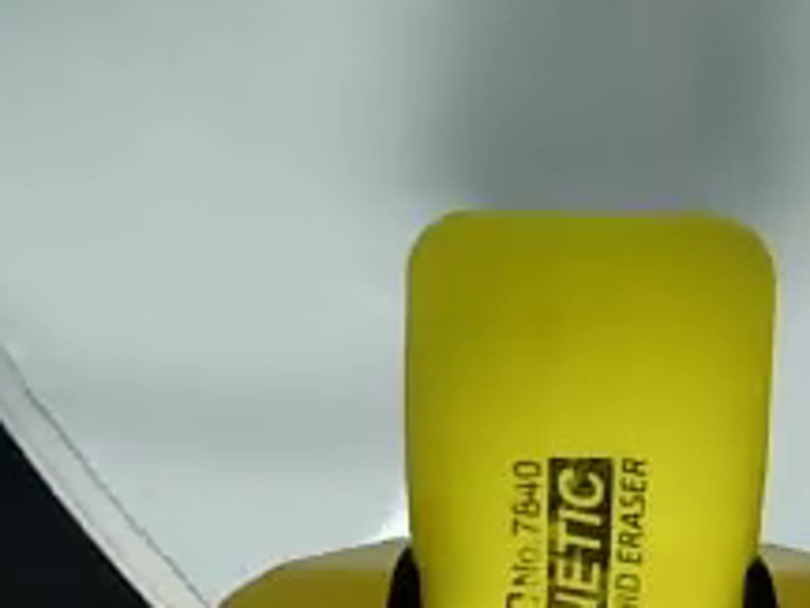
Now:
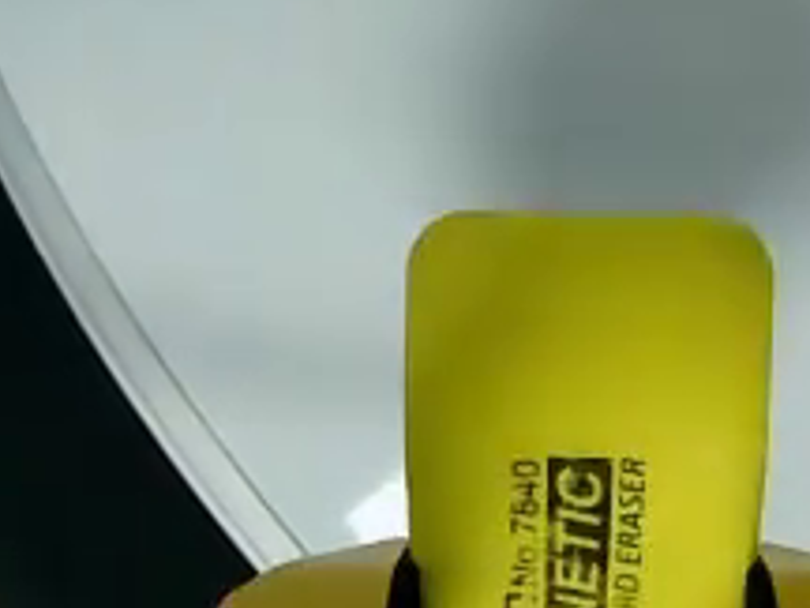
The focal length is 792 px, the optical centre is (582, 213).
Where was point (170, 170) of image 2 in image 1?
[47, 254]
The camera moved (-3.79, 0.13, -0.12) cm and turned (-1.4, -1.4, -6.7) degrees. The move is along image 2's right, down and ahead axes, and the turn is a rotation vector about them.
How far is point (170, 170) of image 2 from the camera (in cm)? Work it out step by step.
Match in image 1: (47, 254)
Lens distortion: too large to triangulate
Depth by eye: about 20.1 cm
